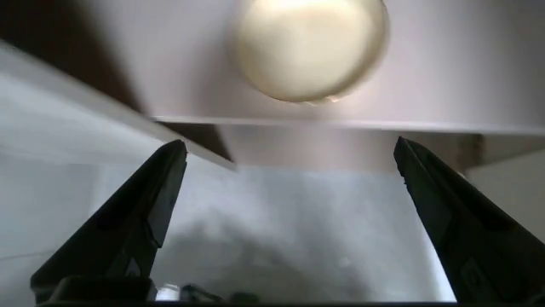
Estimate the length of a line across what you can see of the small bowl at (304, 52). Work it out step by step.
True size ≈ 14.3 cm
Endpoints: (238, 52), (383, 52)
Apparent size = 383 - 238 = 145 px
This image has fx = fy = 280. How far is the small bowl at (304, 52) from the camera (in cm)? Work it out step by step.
Distance from the camera = focal length * true size / apparent size = 280 * 14.3 / 145 = 27.6 cm
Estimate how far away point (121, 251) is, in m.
0.07
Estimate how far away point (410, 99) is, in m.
0.26
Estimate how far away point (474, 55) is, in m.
0.25
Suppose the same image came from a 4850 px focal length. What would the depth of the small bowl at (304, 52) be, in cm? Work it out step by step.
Distance from the camera = focal length * true size / apparent size = 4850 * 14.3 / 145 = 478.3 cm
